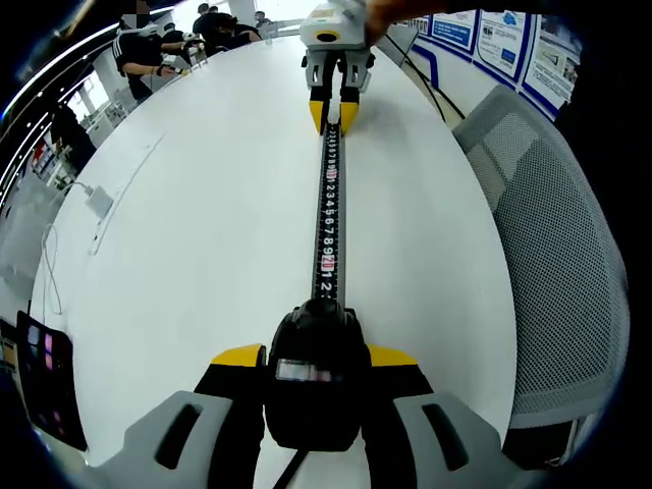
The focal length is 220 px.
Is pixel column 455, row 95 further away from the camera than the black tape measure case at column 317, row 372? Yes.
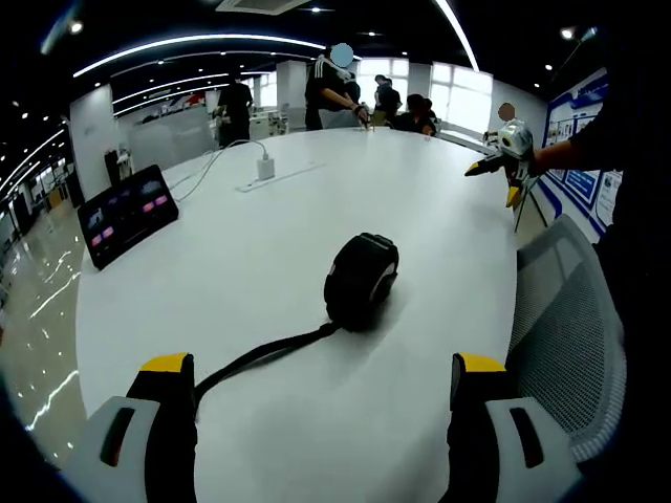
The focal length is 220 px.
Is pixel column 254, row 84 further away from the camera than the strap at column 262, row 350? Yes.
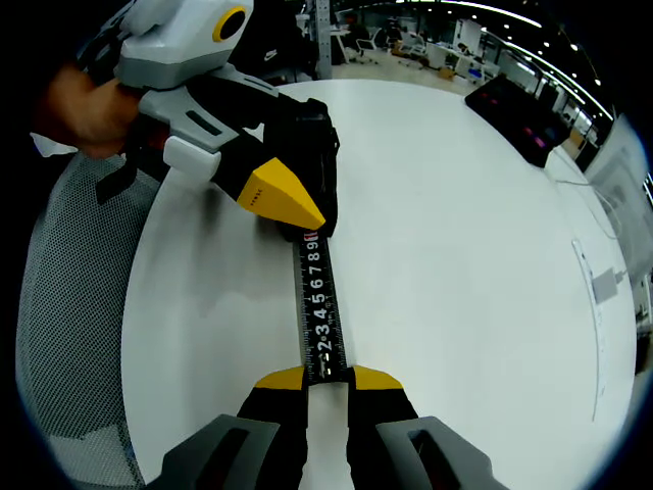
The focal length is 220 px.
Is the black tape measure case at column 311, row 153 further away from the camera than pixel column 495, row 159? No.
